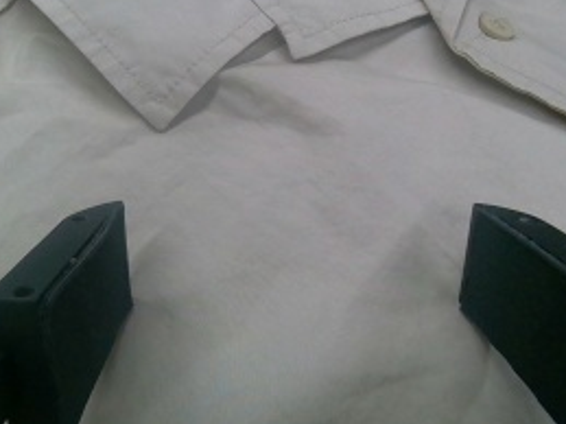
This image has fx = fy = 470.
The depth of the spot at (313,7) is thirteen centimetres.
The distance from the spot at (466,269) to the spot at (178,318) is six centimetres.
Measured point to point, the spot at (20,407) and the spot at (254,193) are six centimetres apart.
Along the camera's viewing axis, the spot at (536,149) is twelve centimetres out.
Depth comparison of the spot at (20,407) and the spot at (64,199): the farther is the spot at (64,199).
